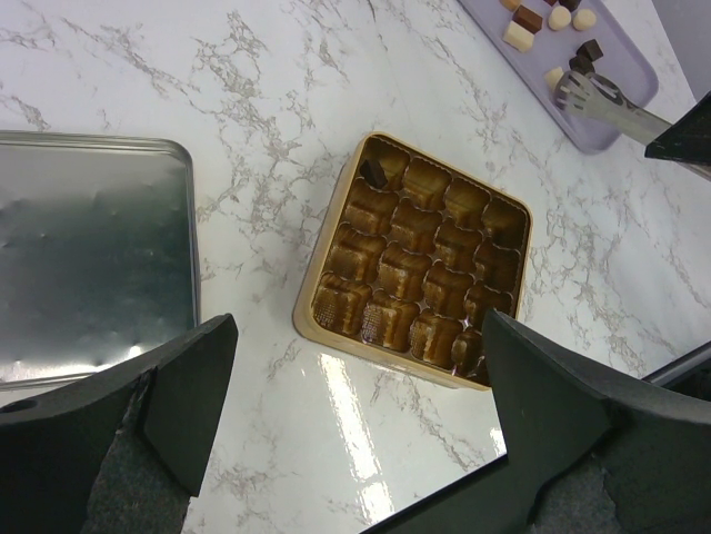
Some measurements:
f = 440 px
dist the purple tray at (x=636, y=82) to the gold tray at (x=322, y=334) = 23 in
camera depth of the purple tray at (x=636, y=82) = 24 in
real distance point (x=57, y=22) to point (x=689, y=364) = 29 in
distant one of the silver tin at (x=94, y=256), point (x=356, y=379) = point (x=356, y=379)
